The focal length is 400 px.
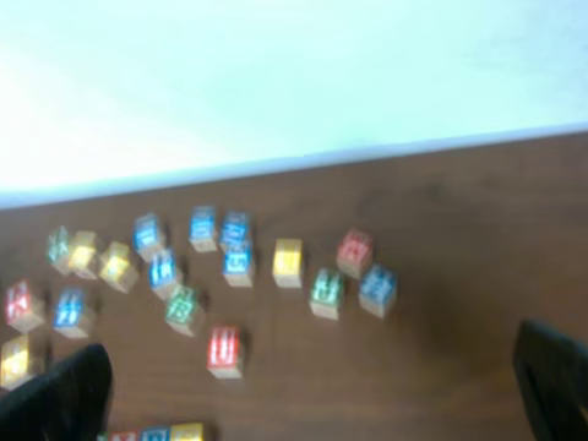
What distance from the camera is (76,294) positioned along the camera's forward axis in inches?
20.57

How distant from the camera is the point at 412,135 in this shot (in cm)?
55.3

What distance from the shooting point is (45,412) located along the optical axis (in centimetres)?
7.2

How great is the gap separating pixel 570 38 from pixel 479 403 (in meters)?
0.412

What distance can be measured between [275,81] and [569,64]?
0.356 meters

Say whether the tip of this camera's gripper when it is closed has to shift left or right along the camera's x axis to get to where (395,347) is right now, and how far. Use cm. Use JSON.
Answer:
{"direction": "right", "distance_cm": 10.2}

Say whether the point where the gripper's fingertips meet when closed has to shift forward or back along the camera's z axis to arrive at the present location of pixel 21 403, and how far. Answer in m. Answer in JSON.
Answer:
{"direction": "back", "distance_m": 0.028}

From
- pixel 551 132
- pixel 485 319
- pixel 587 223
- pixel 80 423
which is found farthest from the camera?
pixel 551 132

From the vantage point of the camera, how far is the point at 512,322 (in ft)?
1.308

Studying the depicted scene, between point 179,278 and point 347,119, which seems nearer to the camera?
point 179,278

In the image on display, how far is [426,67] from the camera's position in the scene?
1.554 ft

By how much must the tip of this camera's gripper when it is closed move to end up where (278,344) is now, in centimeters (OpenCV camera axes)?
(-1.8, 10.0, 33.5)

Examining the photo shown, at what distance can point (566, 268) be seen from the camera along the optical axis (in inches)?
16.67

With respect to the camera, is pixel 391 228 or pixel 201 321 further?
pixel 391 228

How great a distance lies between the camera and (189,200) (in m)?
0.595

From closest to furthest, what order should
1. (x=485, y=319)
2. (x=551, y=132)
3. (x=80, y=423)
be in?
(x=80, y=423) < (x=485, y=319) < (x=551, y=132)

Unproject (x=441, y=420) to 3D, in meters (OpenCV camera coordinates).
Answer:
(0.134, 0.181, 0.356)

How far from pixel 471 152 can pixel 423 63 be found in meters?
0.158

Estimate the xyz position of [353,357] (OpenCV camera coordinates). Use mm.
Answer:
(61, 140, 407)

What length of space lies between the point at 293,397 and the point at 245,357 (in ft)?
0.224

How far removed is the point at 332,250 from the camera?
49.4cm

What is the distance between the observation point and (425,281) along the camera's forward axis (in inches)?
17.51

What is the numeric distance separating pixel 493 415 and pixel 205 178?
47.7cm

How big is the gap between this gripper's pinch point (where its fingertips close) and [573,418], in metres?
0.058

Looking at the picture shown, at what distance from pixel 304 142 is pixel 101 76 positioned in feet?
0.886

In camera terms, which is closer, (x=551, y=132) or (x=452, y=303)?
(x=452, y=303)

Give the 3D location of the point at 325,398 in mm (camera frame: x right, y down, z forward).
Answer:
(31, 173, 386)
